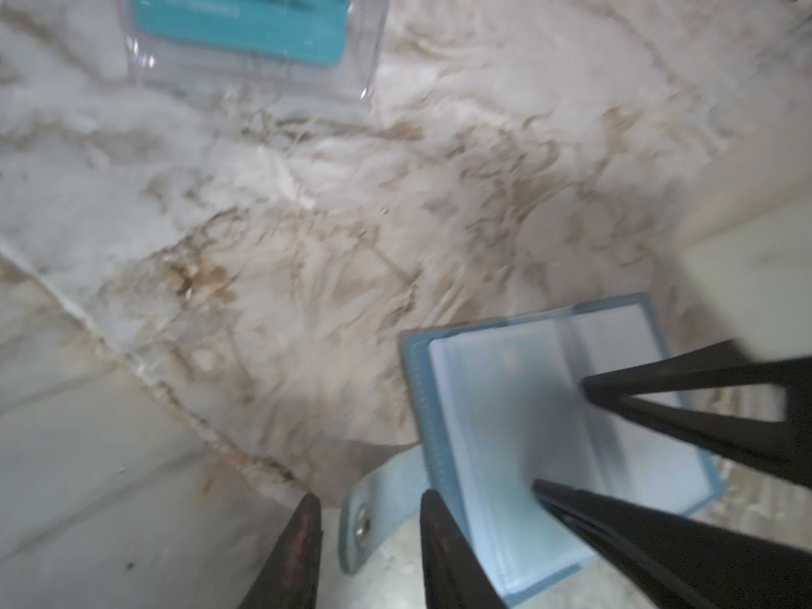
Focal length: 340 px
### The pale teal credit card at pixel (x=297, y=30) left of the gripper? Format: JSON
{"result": true}

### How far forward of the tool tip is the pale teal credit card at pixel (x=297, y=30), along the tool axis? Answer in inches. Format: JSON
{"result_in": 5.1}

